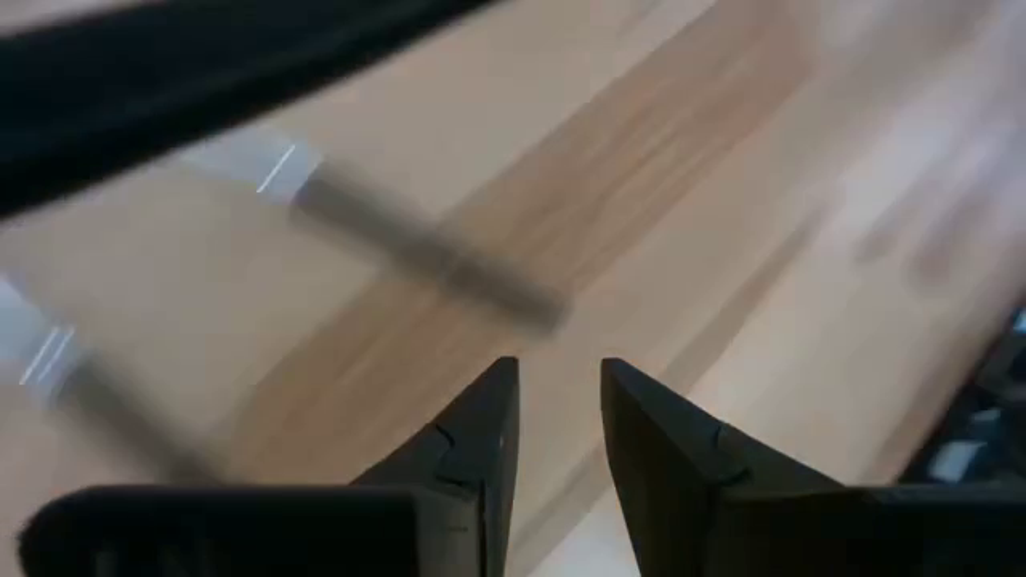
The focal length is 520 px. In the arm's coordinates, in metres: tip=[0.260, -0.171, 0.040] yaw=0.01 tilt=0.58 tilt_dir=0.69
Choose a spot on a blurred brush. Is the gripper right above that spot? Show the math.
Blurred brush: pixel (428, 255)
Where the gripper would land: (467, 356)
Offset right in the picture ≈ -0.013 m
Offset up in the picture ≈ 0.030 m
Picture right, in the arm's axes = (cos(yaw), sin(yaw)) = (cos(0.01), sin(0.01)) = (1.000, 0.010)
Picture up, in the arm's axes = (-sin(yaw), cos(yaw)) = (-0.010, 1.000)
Move = offset right × picture right + offset up × picture up = -0.013 × (1.000, 0.010) + 0.030 × (-0.010, 1.000) = (-0.013, 0.030) m
New position = tip + move = (0.260, -0.171) + (-0.013, 0.030) = (0.247, -0.141) m
Distance to move = √((-0.013)² + 0.030²) = 0.033 m
Lined up (within 0.02 m)? 0.033 ≥ 0.02, so no
